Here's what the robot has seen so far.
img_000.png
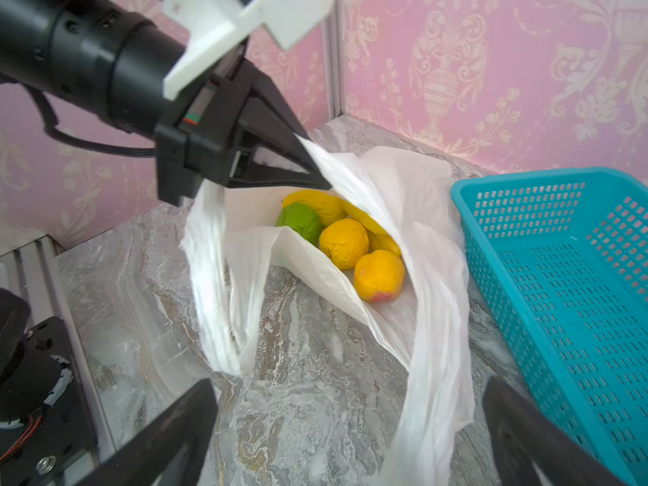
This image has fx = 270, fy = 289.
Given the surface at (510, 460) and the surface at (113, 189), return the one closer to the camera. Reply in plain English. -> Looking at the surface at (510, 460) and the surface at (113, 189), what sits nearer the lens is the surface at (510, 460).
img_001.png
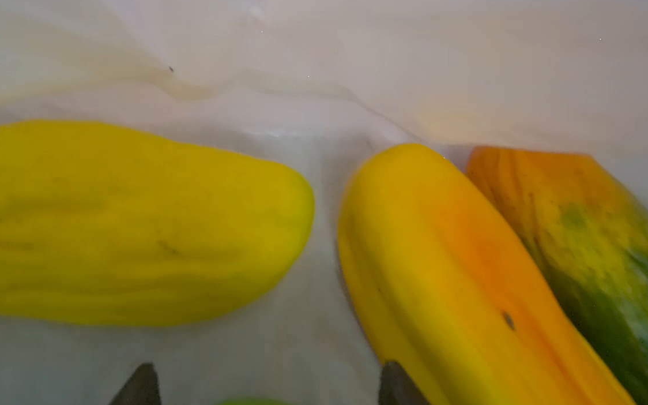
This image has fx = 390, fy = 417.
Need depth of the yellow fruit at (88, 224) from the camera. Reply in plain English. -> In this image, the depth of the yellow fruit at (88, 224) is roughly 9.4 centimetres.
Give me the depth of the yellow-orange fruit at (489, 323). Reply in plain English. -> Seen from the camera, the yellow-orange fruit at (489, 323) lies at a depth of 11.2 centimetres.
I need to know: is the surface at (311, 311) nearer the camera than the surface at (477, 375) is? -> No.
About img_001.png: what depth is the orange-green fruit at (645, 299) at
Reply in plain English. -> The orange-green fruit at (645, 299) is at a depth of 13.6 centimetres.
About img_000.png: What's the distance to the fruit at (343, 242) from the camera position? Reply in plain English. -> The depth at the fruit at (343, 242) is 38.4 centimetres.
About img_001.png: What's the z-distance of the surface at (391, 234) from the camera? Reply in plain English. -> In camera coordinates, the surface at (391, 234) has a depth of 12.0 centimetres.
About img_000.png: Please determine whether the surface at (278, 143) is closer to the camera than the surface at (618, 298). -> Yes.
